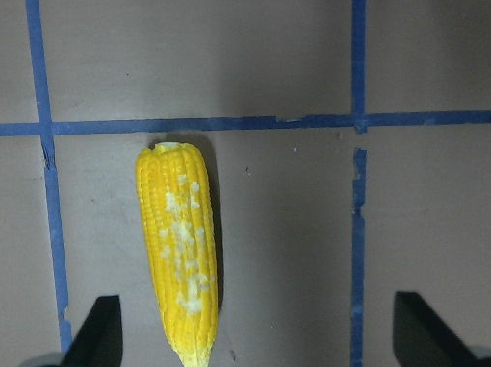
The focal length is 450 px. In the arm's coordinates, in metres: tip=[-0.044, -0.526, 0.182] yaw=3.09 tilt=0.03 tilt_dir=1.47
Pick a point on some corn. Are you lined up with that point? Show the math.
Corn: at (170, 172)
Where the gripper would land: (237, 184)
Offset right in the image ≈ -0.045 m
Offset up in the image ≈ 0.020 m
Image right, in the arm's axes = (cos(yaw), sin(yaw)) = (cos(3.09), sin(3.09)) = (-0.999, 0.052)
Image up, in the arm's axes = (-sin(yaw), cos(yaw)) = (-0.052, -0.999)
Move = offset right × image right + offset up × image up = -0.045 × (-0.999, 0.052) + 0.020 × (-0.052, -0.999) = (0.044, -0.022) m
New position = tip + move = (-0.044, -0.526) + (0.044, -0.022) = (0.000, -0.548) m
Length of the move = √(0.044² + (-0.022)²) = 0.049 m
Lined up (within 0.02 m)? 0.049 ≥ 0.02, so no
